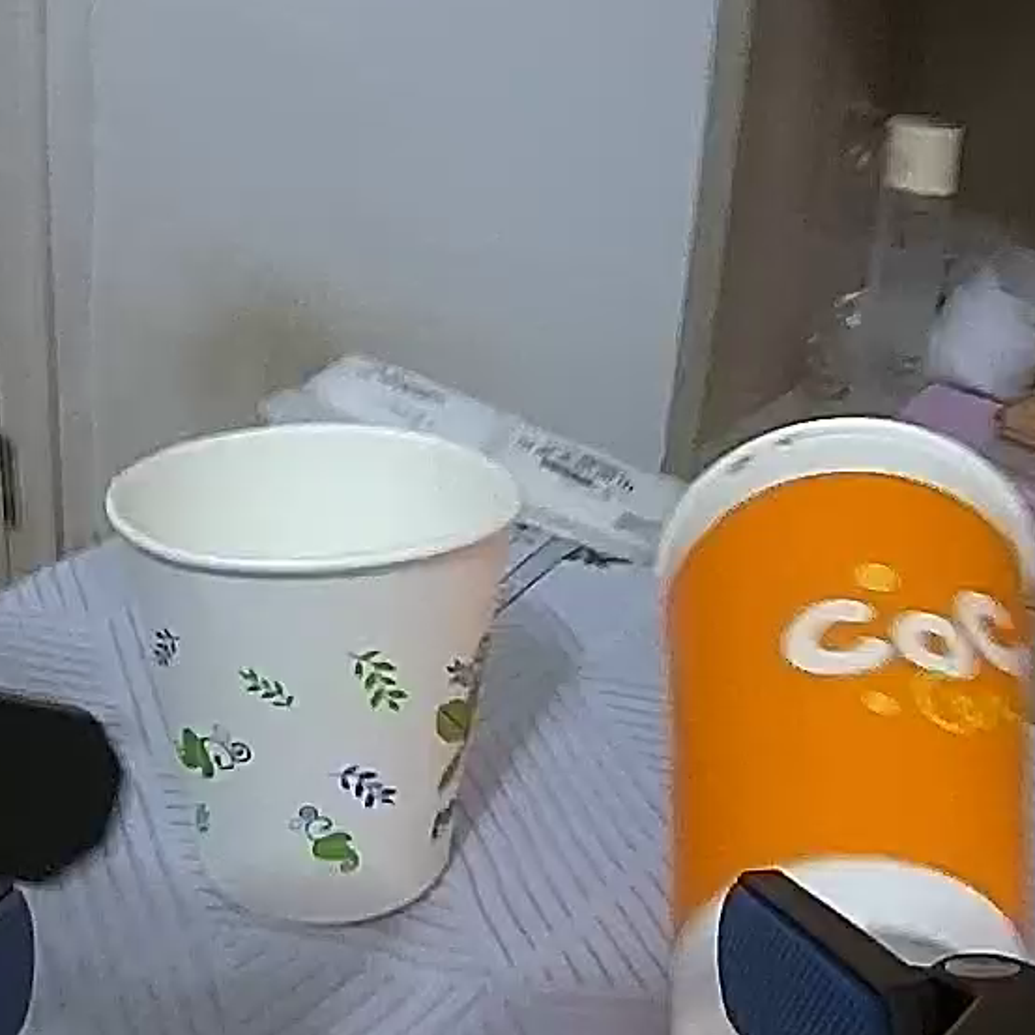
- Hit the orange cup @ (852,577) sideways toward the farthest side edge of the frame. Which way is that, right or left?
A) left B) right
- A
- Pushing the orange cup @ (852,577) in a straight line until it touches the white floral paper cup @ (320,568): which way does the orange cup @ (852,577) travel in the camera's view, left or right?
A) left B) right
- A
